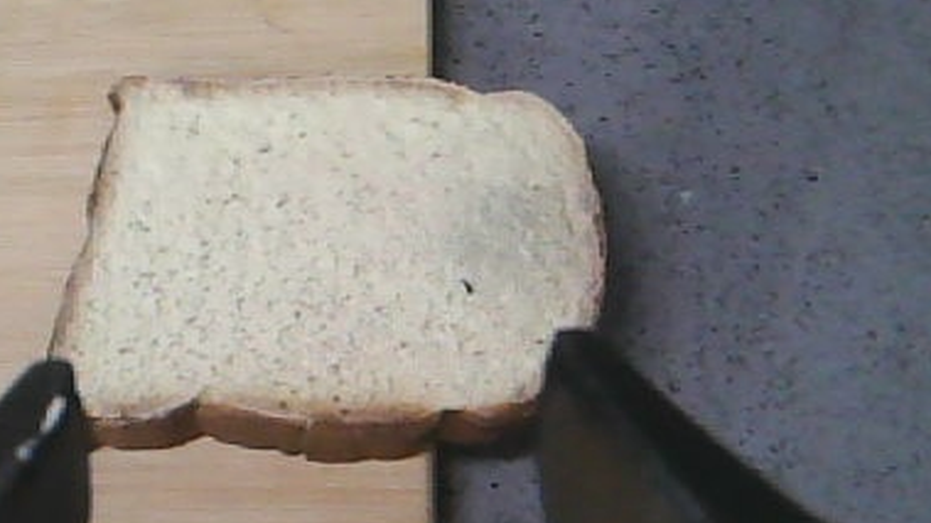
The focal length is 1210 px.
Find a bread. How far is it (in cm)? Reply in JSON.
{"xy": [332, 268], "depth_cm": 31.1}
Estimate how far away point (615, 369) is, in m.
0.10
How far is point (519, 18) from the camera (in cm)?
39.9
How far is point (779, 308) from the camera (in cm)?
32.4
